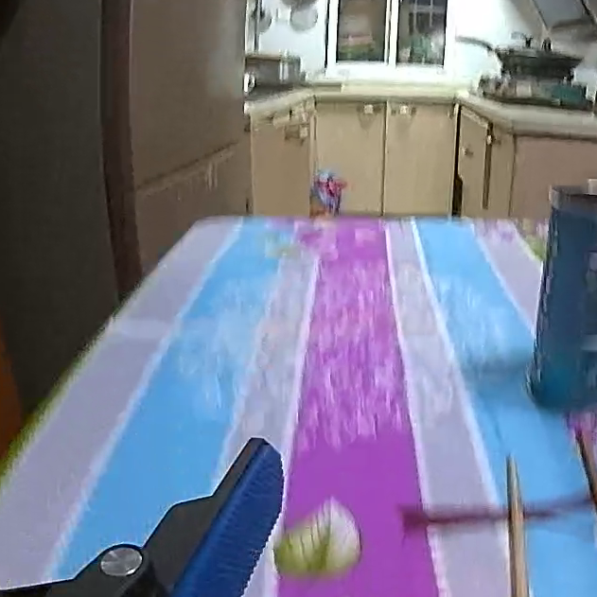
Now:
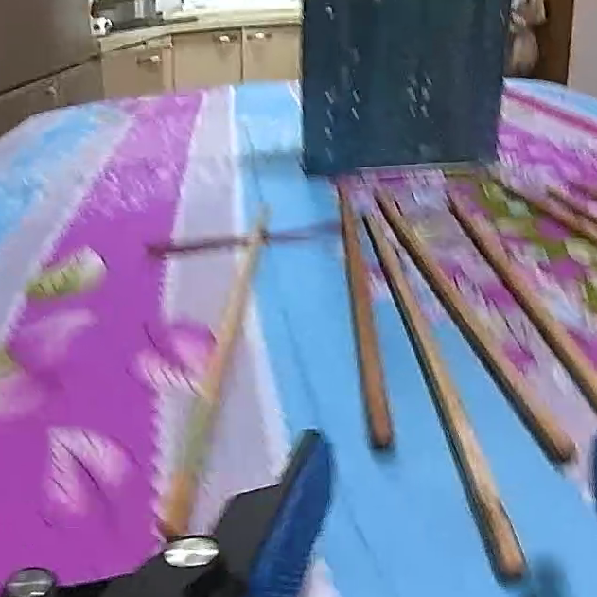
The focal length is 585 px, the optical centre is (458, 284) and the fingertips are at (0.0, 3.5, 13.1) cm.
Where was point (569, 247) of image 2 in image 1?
out of view
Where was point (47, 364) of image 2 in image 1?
out of view
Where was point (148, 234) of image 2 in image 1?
[396, 489]
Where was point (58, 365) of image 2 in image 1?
out of view
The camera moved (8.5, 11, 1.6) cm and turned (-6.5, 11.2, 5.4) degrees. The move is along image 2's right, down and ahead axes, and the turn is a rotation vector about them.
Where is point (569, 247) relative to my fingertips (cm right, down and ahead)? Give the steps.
Match in image 1: out of view, so can't triangulate
Depth by eye: about 30.3 cm
Right of the camera = (x - centre x) * depth / focal length = (569 - 458) * 30.3 / 585 = 5.7 cm
Down from the camera = (y - centre y) * depth / focal length = (247 - 284) * 30.3 / 585 = -1.9 cm
Offset = (right, down, depth) - fingertips = (5.7, -1.9, 30.3) - (0.0, 3.5, 13.1) = (5.7, -5.4, 17.2) cm
Between the fingers? no
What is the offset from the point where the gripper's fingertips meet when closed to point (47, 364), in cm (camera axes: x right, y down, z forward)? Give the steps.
Match in image 1: out of view, so can't triangulate
Depth by eye: about 18.0 cm
Right of the camera: about -15.6 cm
Down from the camera: about 3.0 cm
Offset = (right, down, depth) - fingertips = (-15.6, 3.0, 18.0) - (0.0, 3.5, 13.1) = (-15.6, -0.5, 4.9) cm
Between the fingers? no
